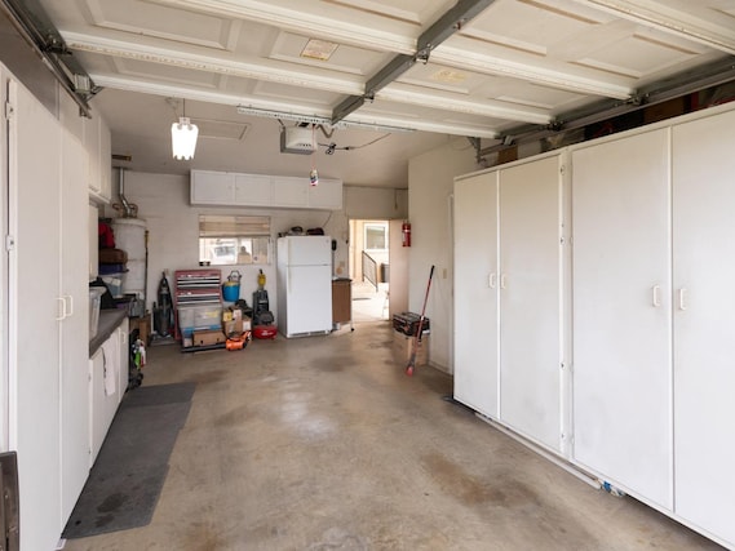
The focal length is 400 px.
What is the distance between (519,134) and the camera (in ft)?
11.6

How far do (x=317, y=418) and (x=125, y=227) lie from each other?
4357 millimetres

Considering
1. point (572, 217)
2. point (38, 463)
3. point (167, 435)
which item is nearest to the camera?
point (38, 463)

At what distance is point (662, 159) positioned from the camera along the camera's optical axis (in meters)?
2.12

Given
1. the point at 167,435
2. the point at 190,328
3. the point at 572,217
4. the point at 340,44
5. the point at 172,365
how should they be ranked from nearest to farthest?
the point at 340,44
the point at 572,217
the point at 167,435
the point at 172,365
the point at 190,328

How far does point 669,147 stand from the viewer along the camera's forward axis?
2.08 metres

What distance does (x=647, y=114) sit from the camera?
8.92 feet

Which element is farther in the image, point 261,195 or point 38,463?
point 261,195

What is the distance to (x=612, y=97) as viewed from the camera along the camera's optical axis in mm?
2615

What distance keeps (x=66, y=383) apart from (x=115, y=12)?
5.81 ft

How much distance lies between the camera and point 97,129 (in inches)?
140

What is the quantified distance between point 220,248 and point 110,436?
430 centimetres

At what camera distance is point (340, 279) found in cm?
742

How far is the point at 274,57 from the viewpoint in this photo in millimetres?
2153

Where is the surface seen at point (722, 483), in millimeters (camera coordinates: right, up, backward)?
(1704, -997, -1903)

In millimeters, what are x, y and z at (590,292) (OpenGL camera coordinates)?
(1417, -106, -2521)

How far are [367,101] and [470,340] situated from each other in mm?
2183

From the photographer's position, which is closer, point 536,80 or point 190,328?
point 536,80

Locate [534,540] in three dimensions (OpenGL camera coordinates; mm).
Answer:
(873, -1385, -2085)

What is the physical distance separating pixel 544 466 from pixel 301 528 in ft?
5.59

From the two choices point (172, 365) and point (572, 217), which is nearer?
point (572, 217)

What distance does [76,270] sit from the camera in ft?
7.28

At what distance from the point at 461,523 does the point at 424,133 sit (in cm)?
353
